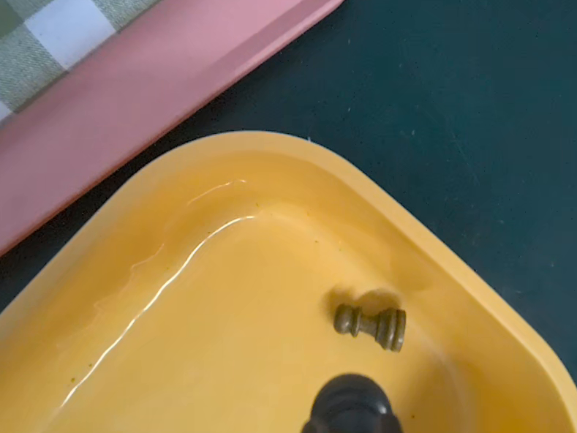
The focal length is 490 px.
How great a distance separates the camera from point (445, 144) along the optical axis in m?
0.208

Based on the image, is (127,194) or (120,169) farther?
(120,169)

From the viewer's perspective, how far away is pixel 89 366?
0.194 metres

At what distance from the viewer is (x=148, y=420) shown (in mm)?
194

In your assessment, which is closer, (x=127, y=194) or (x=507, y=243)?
(x=127, y=194)

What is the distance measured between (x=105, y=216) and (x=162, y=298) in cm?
6.6

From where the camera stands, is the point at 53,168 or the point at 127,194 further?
the point at 53,168

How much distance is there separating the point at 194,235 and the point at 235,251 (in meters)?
0.017

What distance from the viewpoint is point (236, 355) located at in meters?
0.196

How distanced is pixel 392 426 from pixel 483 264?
12.6 cm

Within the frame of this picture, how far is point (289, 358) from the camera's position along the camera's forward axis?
19.6cm

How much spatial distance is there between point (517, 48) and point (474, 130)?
0.044m

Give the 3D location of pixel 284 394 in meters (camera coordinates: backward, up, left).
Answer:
(-0.195, -0.063, 0.000)

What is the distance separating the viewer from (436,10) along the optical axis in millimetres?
214

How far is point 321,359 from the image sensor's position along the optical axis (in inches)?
7.72

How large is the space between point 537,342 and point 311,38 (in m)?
0.145

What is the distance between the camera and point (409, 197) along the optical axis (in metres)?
0.206

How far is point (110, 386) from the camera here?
0.195m

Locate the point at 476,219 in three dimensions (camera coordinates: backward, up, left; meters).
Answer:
(-0.205, -0.001, -0.082)

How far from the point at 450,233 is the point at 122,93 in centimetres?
14.3

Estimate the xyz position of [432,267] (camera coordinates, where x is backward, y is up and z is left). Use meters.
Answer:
(-0.145, -0.014, -0.044)
